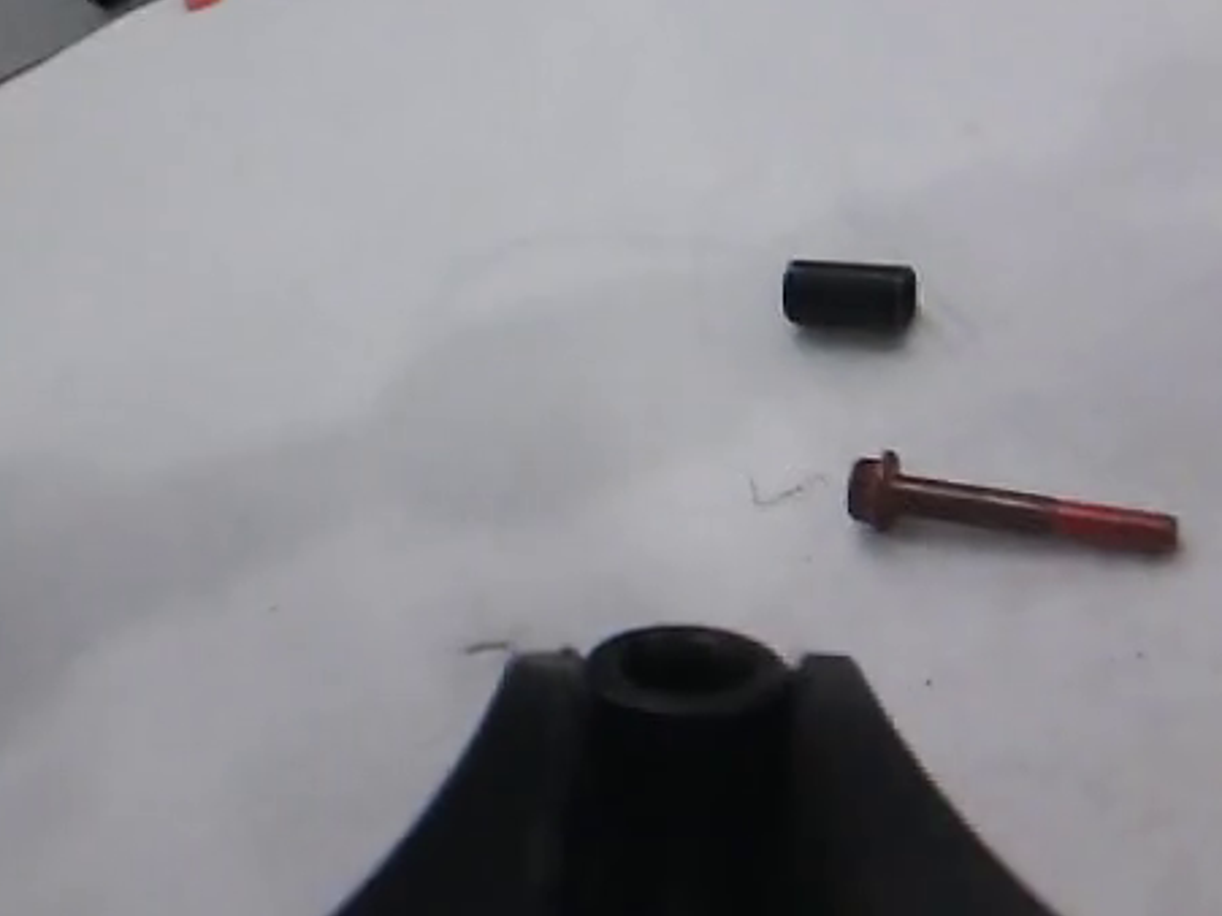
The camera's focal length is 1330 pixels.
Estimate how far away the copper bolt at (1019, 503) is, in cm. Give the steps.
True size: about 7.2 cm
Endpoints: (848, 488), (1175, 518)
Apparent size = sqrt((1175 - 848)^2 + (518 - 488)^2) = 328 px
Distance = focal length * true size / apparent size = 1330 * 7.2 / 328 = 29.2 cm
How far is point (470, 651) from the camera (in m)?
0.336
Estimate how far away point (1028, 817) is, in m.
0.271
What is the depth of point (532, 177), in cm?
44.1
